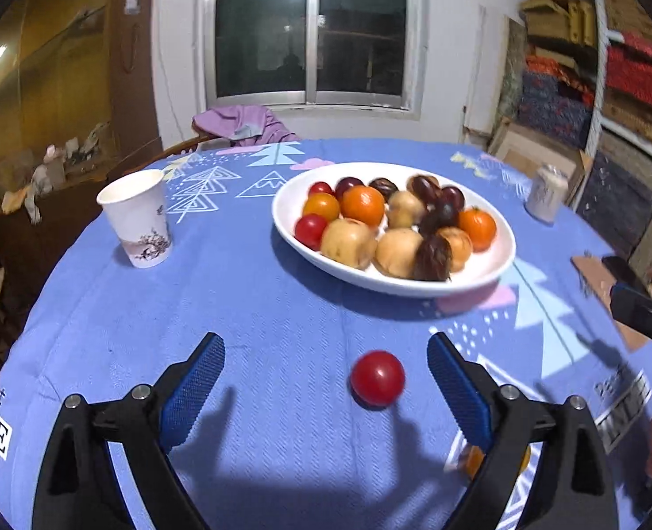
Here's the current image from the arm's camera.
In terms of depth, which comes first from the camera: the blue-clothed counter located at (x=250, y=307) or the small red round tomato located at (x=376, y=377)? small red round tomato
What's the distance to the white oval fruit plate located at (x=501, y=254) from the camera position? Answer in mm. No need to be exact. Leave out the unit. 225
What depth would a depth sensor at the camera report for the surface at (x=363, y=323)? Answer in mm. No need to be exact. Leave out the unit. 197
Find the depth of the surface at (x=529, y=117). Answer in mm. No need to be exact. Leave out the unit. 1089
Next, the distance between the blue-clothed counter located at (x=250, y=307) and the white oval fruit plate located at (x=501, y=254). Answer in mm. No need to be exact. Leave out the unit. 234
Less than 400 mm between the lens and the surface at (x=206, y=260)? yes
